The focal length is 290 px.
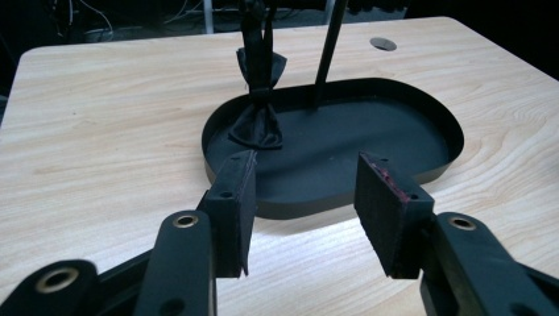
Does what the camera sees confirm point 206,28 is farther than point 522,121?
Yes

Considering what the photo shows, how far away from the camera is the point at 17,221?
23.3cm

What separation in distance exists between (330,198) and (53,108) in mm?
321

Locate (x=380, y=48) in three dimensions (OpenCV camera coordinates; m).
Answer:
(0.178, -0.196, 0.506)

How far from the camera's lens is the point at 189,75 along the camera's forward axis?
1.276ft

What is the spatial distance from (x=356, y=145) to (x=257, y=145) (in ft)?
0.446

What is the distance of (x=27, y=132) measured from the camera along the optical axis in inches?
11.56

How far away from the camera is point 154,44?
16.98 inches

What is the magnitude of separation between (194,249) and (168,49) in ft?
1.433

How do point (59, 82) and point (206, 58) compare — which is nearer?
point (59, 82)

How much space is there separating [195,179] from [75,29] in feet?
5.278

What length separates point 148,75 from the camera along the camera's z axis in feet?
1.242

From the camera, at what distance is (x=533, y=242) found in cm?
27.4

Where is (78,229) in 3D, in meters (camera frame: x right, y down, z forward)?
(-0.166, 0.059, 0.234)

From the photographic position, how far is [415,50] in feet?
1.691

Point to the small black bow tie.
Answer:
[260,99]

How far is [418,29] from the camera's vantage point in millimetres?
578

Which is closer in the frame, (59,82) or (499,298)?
(499,298)
